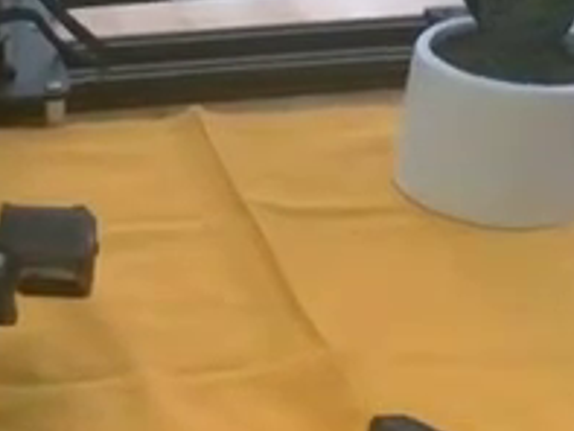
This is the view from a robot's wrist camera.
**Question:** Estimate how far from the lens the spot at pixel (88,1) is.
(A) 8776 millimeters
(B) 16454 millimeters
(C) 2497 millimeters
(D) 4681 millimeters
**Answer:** C

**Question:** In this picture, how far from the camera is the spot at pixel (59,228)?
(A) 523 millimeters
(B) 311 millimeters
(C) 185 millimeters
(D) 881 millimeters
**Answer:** B

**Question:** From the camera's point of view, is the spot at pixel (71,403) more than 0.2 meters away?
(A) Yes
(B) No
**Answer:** A

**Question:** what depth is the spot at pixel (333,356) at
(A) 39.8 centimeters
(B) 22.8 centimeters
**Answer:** A

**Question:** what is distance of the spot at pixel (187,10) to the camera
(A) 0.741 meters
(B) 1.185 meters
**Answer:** A

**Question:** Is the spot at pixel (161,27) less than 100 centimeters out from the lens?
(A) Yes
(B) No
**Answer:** A

